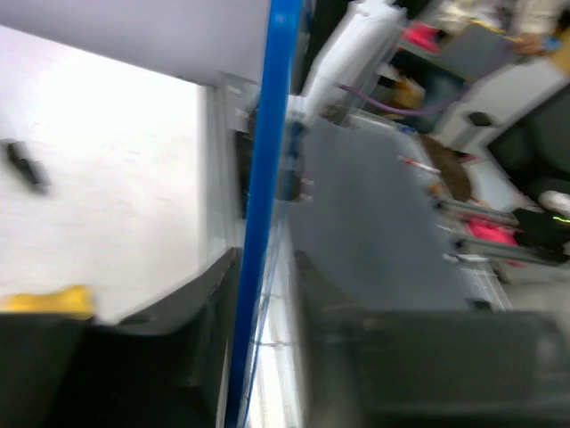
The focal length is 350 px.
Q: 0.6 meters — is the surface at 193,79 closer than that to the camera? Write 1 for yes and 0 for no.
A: 0
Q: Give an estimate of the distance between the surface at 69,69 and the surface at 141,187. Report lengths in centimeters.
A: About 26.8 centimeters.
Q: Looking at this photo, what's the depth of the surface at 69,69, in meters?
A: About 0.579 meters.
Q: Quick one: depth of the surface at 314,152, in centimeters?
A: About 73.6 centimeters.
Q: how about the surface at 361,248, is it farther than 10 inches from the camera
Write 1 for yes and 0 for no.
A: 1
